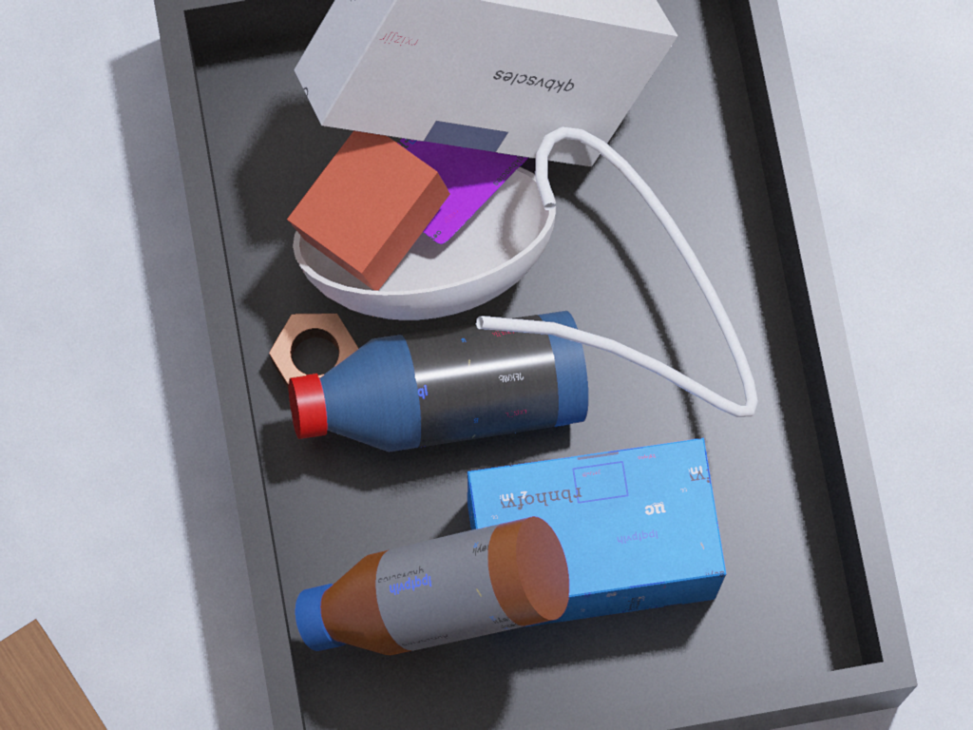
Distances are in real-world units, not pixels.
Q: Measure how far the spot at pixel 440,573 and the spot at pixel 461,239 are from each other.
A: 0.21m
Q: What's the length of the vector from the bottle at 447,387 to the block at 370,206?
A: 0.09m
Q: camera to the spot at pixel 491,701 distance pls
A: 1.77m
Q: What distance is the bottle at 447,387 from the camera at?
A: 1.74m
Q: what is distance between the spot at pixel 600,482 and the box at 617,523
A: 0.02m
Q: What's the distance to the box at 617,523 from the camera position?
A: 1.72m
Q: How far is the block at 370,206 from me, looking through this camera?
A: 1.74m
